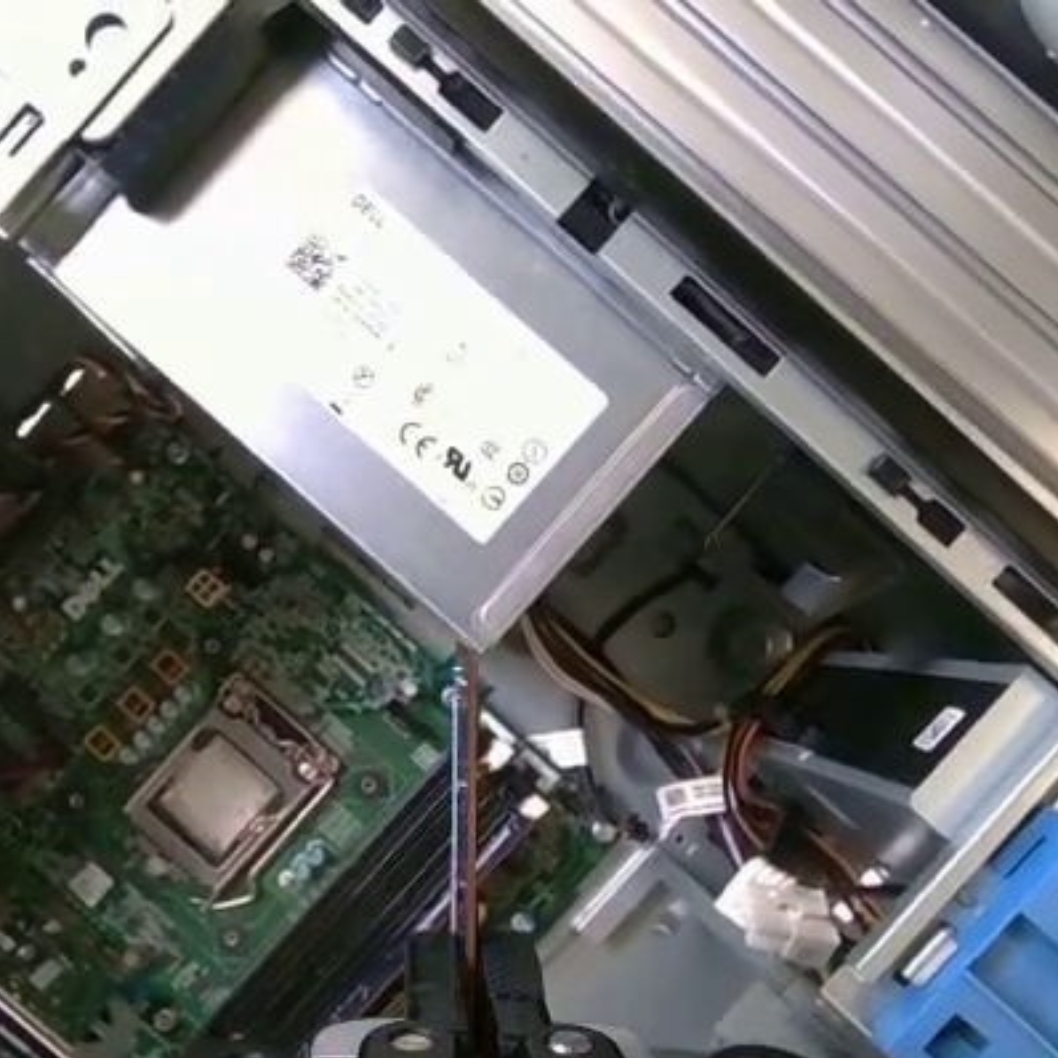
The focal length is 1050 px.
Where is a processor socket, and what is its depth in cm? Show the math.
Position in the image: (251, 772)
Edges: (176, 862), (293, 718)
Apparent size = √((293 - 176)² + (862 - 718)²) = 186 px
Real size ≈ 6.7 cm
Depth = focal length · real size / apparent size = 1050 · 6.7 / 186 = 37.8 cm
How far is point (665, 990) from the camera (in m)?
0.39
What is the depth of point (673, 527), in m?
0.38
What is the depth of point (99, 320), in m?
0.24
